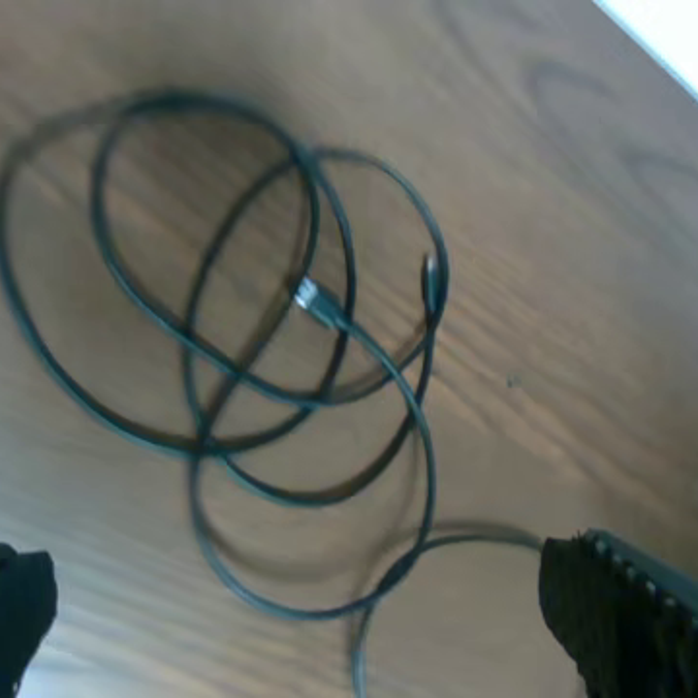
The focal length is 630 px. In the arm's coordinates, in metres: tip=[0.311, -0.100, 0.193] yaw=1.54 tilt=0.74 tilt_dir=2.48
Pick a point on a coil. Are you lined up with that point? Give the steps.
Coil: pixel (194, 297)
Spot straight below the gripper: (69, 473)
Error right in the image ≈ 0.053 m
Error up in the image ≈ 0.083 m
Image right, in the arm's axes = (cos(yaw), sin(yaw)) = (cos(1.54), sin(1.54)) = (0.031, 1.000)
Image up, in the arm's axes = (-sin(yaw), cos(yaw)) = (-1.000, 0.031)
Move = error right · image right + error up · image up = 0.053 · (0.031, 1.000) + 0.083 · (-1.000, 0.031) = (-0.081, 0.056) m
New position = tip + move = (0.311, -0.100) + (-0.081, 0.056) = (0.230, -0.044) m
Distance to move = √((-0.081)² + 0.056²) = 0.098 m
Lined up (within 0.02 m)? 0.098 ≥ 0.02, so no
